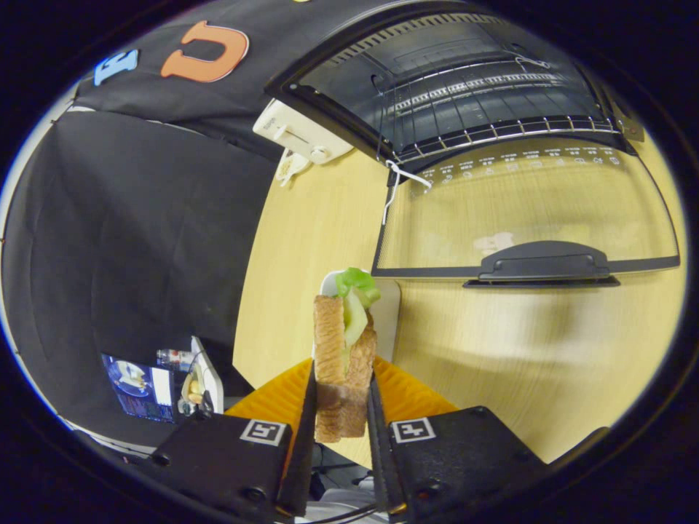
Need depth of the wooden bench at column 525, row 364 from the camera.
About 10.7 cm from the camera.
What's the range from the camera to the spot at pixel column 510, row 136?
14.6 cm, roughly.
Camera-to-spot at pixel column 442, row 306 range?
Roughly 17.1 cm.
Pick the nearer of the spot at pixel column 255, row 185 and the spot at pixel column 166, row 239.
The nearer one is the spot at pixel column 166, row 239.
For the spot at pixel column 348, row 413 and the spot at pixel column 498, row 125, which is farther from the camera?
I think the spot at pixel column 498, row 125.
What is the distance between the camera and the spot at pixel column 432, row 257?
Roughly 19.1 cm.
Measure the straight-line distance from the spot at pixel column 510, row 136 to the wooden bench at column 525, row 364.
Straight line: 21.9 cm.
